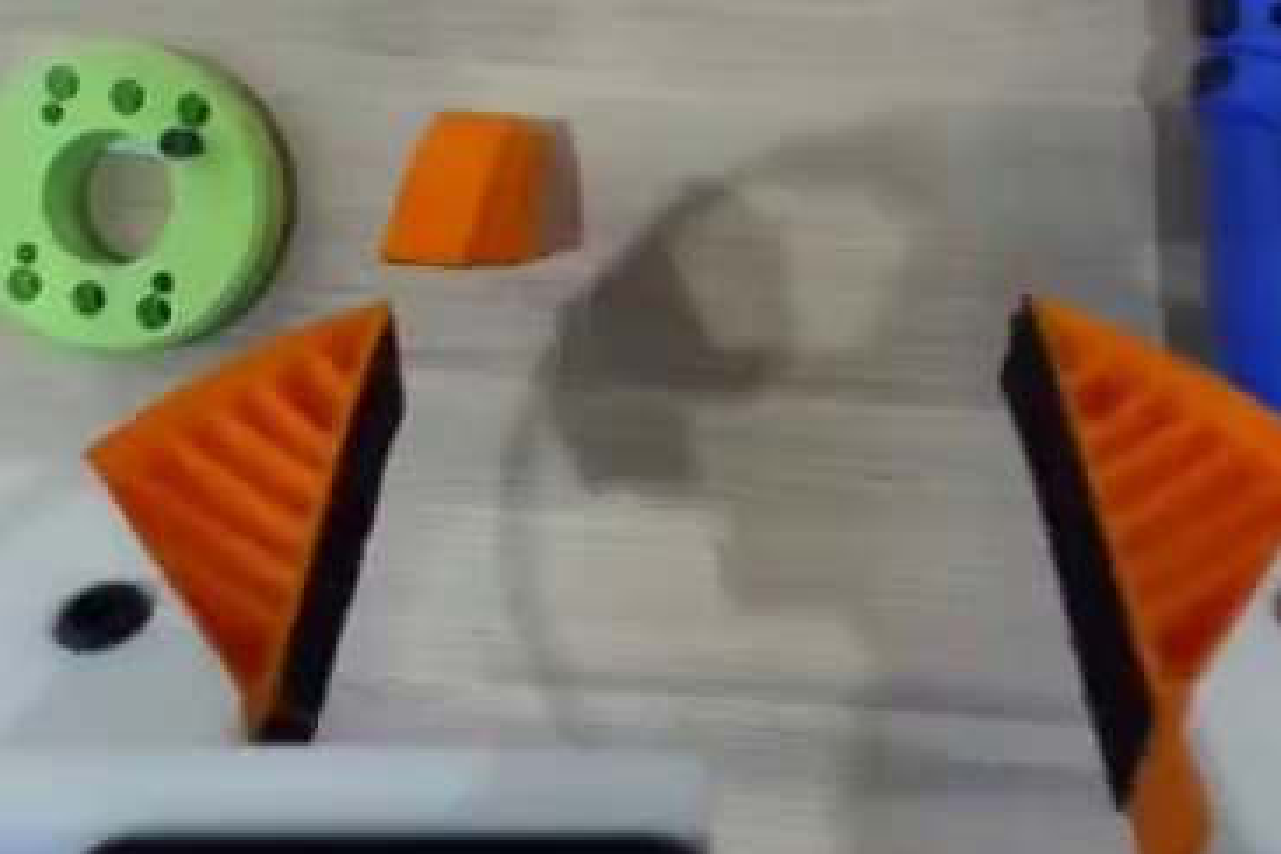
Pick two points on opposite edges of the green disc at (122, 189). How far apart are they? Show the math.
Physical span: about 8.5 cm
Opposite edges: (122, 43), (122, 348)
Apparent span = 348 - 43 = 305 px
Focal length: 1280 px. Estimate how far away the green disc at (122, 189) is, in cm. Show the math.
Distance from the camera = focal length * physical span / apparent span = 1280 * 8.5 / 305 = 35.7 cm
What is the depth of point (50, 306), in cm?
36.0
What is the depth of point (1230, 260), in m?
0.331
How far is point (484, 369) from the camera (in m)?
0.374
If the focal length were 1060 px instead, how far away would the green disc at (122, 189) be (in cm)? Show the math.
Distance from the camera = focal length * physical span / apparent span = 1060 * 8.5 / 305 = 29.5 cm
